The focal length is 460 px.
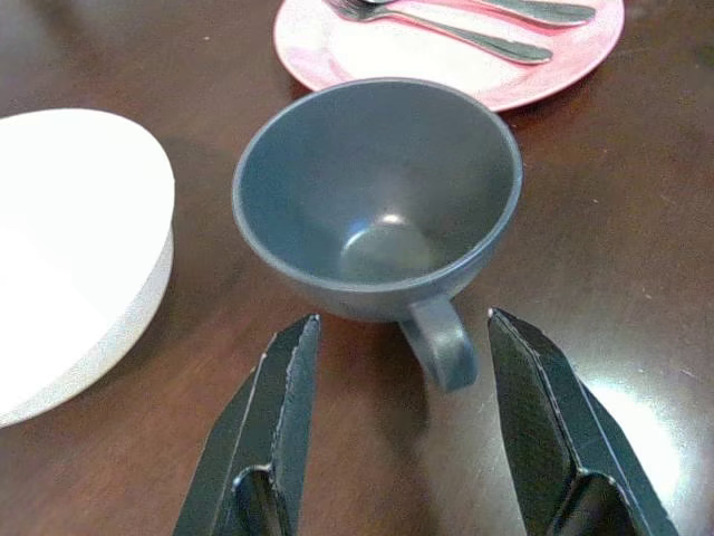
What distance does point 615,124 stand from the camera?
9.86 inches

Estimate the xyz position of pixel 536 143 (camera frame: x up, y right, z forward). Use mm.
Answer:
(68, 96, 248)

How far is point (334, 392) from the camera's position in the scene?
0.185m

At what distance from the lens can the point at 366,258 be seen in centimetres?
21.0

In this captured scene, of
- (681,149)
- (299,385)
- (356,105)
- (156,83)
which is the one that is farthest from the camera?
(156,83)

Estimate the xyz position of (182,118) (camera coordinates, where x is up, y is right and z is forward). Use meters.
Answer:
(0.097, -0.119, 0.295)

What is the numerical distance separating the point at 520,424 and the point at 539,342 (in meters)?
0.016

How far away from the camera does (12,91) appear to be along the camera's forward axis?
0.331 m

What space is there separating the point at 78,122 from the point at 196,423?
0.153 m

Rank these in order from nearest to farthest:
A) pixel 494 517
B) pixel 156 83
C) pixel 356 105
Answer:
pixel 494 517 → pixel 356 105 → pixel 156 83

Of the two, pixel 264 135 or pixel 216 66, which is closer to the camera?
pixel 264 135

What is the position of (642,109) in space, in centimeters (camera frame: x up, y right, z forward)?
(8.9, 16.0, 25.5)

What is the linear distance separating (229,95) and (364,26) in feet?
0.356

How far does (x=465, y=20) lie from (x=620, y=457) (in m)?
0.318

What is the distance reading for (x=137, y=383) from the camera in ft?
0.643

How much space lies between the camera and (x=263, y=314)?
0.209 metres

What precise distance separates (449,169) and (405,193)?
27 millimetres

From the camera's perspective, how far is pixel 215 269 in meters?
0.225

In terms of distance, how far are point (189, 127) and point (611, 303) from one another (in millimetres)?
263

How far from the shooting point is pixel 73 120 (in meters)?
0.214

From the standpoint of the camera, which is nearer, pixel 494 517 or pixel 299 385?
pixel 299 385

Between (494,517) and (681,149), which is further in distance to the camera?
(681,149)

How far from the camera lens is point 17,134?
22.1cm
